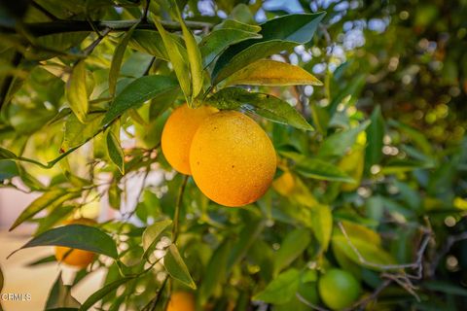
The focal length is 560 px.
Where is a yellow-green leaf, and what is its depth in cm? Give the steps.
Position in the image: (272, 75)
Opposite edges: (229, 77), (322, 84)
Span in pixels = sqrt((322 - 229)^2 + (84 - 77)^2) = 93 px
Real span: about 7.2 cm
Depth = focal length * real span / span in pixels = 560 * 7.2 / 93 = 43.4 cm
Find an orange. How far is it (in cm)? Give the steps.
Position in the image: (232, 158)
Opposite edges: (218, 113), (245, 204)
Span in pixels = sqrt((245 - 218)^2 + (204 - 113)^2) = 95 px
Real span: about 7.2 cm
Depth = focal length * real span / span in pixels = 560 * 7.2 / 95 = 42.4 cm
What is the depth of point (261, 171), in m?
0.429
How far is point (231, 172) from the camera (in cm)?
42.0
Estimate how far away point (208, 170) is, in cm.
42.0
